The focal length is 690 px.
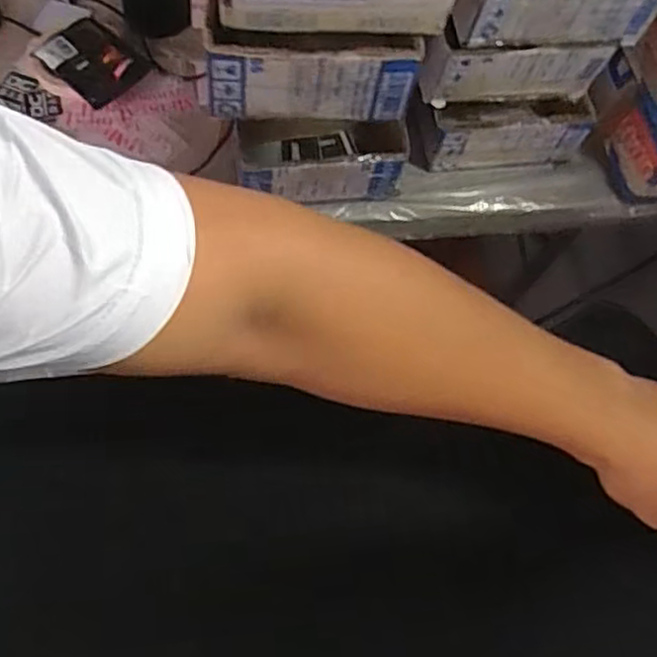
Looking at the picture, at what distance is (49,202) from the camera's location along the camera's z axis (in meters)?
0.21

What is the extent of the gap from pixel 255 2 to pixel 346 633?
401 millimetres

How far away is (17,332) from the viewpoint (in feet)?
0.73

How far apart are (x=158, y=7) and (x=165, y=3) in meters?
0.02

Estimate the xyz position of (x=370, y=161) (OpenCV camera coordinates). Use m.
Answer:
(0.037, -0.154, 0.615)

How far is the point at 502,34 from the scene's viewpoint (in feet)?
1.81

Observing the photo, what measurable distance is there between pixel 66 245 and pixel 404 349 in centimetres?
16.3

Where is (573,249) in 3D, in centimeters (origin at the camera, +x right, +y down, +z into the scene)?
(34.7, -12.1, 101.2)

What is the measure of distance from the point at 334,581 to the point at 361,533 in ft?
0.11

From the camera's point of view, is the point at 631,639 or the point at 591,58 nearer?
the point at 631,639

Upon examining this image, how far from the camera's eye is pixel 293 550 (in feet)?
1.55

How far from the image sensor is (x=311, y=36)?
1.445ft

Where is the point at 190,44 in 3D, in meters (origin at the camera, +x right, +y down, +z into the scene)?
(-0.155, -0.319, 0.720)

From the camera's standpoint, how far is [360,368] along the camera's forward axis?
325 millimetres

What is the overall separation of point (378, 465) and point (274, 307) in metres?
0.21

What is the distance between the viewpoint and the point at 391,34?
1.487 feet

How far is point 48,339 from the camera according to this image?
23.2 cm

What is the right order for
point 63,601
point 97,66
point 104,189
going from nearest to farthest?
1. point 104,189
2. point 63,601
3. point 97,66

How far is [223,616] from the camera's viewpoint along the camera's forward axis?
464 millimetres

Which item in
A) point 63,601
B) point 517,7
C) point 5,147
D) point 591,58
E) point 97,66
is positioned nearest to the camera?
point 5,147

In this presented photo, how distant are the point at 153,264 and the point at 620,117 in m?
0.61

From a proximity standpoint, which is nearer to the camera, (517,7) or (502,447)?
(502,447)

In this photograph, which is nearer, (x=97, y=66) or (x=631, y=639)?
(x=631, y=639)
